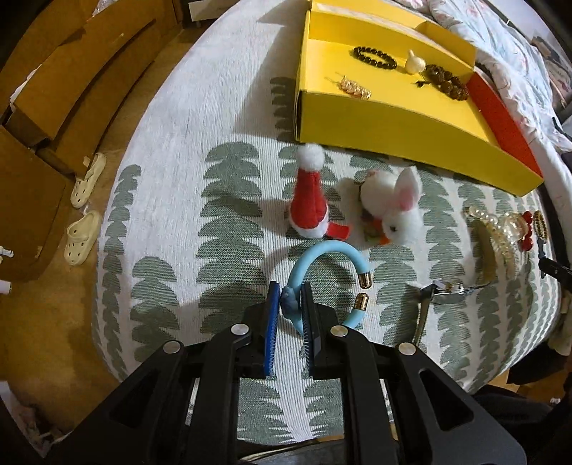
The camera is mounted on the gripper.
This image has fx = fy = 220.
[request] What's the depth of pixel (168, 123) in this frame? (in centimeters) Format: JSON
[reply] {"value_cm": 19.3}
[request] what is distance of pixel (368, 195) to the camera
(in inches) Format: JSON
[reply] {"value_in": 6.0}
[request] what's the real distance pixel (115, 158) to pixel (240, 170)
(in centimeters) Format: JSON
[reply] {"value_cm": 86.2}
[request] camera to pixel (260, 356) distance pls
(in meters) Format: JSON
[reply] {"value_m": 0.067}
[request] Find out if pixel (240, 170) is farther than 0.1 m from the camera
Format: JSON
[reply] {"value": true}
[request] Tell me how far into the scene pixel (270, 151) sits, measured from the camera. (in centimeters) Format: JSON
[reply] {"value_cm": 17.4}
